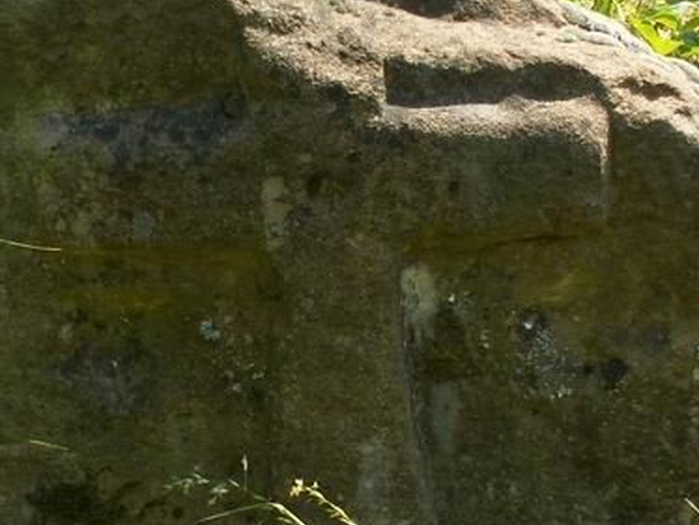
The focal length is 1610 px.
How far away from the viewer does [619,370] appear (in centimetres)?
228

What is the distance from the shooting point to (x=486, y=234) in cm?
223

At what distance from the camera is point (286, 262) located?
7.34 ft

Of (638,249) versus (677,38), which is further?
(677,38)

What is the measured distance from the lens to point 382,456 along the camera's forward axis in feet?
7.51

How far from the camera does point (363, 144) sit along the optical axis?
2.19m

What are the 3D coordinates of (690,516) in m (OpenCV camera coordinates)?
(0.49, 0.37, 2.33)

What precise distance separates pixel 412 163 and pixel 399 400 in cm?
34

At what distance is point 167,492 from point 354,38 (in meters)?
0.73

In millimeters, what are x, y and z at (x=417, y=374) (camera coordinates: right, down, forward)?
(98, 162, 2320)

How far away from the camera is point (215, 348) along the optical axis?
2339 millimetres

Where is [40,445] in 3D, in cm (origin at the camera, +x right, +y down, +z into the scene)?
(-46, 27, 236)

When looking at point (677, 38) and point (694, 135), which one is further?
point (677, 38)

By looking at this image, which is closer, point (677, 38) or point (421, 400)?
point (421, 400)

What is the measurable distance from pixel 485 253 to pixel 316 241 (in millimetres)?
241

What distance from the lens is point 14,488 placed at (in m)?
2.38

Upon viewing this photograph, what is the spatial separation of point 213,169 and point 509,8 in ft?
1.57

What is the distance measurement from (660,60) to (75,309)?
35.8 inches

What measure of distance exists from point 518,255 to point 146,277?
53 centimetres

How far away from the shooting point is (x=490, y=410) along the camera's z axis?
233 centimetres

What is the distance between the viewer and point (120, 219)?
2.24 metres
